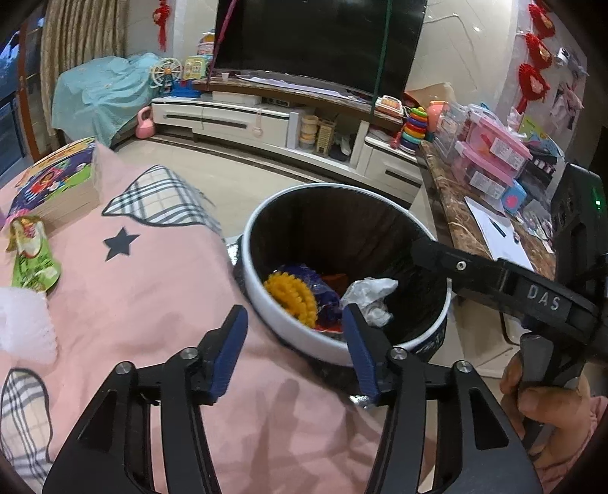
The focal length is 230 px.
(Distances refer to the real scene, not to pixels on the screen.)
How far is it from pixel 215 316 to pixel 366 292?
0.529 ft

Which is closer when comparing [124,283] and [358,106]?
[124,283]

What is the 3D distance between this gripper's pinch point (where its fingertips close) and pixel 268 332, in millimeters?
45

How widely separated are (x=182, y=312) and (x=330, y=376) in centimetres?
12.2

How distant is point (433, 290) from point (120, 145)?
2046mm

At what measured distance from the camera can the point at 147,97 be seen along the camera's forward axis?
47.03 inches

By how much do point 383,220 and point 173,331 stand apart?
25.3 centimetres

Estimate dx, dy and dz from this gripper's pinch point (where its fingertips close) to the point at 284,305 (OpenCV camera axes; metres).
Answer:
(-0.007, 0.013, 0.068)

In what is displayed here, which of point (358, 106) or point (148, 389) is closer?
point (148, 389)

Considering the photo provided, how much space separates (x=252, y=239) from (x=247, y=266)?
38 mm

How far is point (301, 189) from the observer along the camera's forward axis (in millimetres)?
250

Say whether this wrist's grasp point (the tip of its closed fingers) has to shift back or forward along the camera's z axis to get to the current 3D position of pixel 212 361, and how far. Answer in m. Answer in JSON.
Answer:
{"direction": "back", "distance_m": 0.057}

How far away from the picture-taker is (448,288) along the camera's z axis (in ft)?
0.575

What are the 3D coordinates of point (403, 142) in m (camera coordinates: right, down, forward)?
(0.524, -0.510, 0.936)

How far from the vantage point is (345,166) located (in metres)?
1.147

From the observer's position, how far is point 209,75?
41.87 inches

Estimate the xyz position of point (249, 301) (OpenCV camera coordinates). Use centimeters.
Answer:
(-3.4, 4.0, 17.7)

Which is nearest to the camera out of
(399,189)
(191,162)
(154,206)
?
(154,206)

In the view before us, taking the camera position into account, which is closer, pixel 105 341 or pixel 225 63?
pixel 105 341

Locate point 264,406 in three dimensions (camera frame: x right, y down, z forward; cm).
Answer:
(-1.9, 10.3, 13.0)

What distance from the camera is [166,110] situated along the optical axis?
4.130ft

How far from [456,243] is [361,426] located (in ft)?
1.100

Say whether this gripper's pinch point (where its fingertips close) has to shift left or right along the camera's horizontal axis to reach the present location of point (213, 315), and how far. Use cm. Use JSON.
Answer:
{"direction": "left", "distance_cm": 6.0}

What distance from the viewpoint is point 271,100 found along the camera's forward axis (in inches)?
44.90

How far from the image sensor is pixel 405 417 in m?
0.047

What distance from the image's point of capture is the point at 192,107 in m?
1.192

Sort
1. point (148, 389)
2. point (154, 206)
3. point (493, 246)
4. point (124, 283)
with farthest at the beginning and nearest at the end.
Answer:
point (493, 246) > point (154, 206) > point (124, 283) > point (148, 389)
